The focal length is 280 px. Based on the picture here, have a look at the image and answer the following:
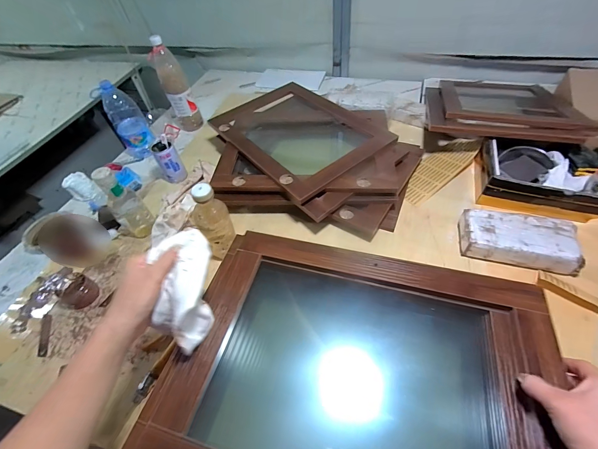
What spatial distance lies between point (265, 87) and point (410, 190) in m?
0.837

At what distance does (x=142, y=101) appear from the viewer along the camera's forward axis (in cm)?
156.2

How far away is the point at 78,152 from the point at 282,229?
5.208 feet

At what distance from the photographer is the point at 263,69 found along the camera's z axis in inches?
52.58

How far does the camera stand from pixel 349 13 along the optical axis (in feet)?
3.523

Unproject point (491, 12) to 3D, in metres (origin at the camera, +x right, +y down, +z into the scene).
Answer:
(0.717, -0.789, 1.042)

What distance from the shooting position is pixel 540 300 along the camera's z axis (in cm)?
39.1

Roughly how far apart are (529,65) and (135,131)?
4.849 feet

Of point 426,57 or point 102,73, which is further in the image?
point 102,73

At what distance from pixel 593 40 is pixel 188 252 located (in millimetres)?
1478

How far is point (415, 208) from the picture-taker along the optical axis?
74.0 cm

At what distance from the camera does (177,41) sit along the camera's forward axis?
1.370 metres

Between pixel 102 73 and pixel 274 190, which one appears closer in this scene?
pixel 274 190

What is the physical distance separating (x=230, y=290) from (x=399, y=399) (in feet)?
1.280

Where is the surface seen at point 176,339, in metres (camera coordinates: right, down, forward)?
(-0.149, 0.140, 0.342)

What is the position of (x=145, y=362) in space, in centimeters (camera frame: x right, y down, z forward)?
(-29.9, 26.8, 54.4)

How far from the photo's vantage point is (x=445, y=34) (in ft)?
3.634

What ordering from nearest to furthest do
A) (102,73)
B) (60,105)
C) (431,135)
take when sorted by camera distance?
(431,135), (60,105), (102,73)

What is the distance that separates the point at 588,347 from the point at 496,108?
0.895 m

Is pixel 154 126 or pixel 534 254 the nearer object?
pixel 534 254

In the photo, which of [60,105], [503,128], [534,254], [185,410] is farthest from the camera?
[60,105]

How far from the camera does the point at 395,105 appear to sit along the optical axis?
0.961 m

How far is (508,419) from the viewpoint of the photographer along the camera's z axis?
326mm
